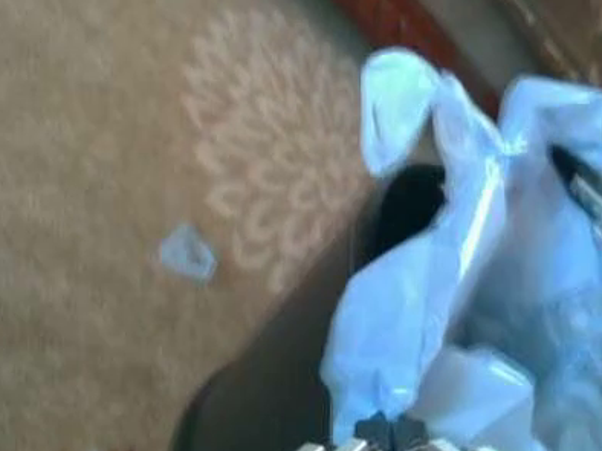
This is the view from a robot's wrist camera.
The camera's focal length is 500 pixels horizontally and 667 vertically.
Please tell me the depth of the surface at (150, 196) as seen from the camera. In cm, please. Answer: 52.2 cm.
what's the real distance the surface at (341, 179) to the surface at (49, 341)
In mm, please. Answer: 417 mm.
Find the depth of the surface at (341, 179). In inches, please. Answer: 28.3 in.
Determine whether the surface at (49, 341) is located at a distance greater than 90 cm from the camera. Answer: No.
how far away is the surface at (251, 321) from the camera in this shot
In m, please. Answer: 0.531 m.
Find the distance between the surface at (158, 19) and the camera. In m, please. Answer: 0.632 m.
